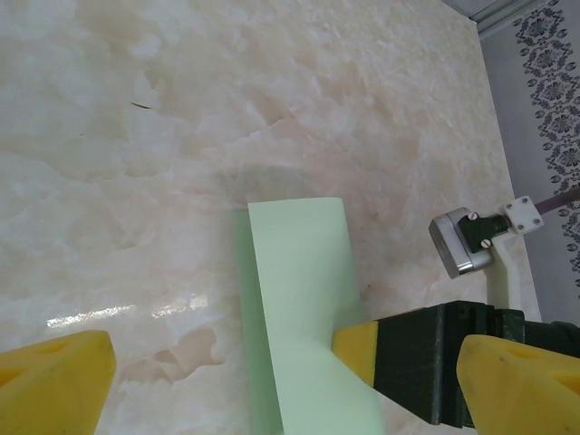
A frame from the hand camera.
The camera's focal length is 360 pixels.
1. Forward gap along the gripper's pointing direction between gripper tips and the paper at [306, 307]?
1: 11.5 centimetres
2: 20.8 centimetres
1
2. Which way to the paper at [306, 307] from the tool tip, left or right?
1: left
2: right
2
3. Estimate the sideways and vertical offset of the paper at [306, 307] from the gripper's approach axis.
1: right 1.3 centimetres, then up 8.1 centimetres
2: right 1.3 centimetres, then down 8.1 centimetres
2
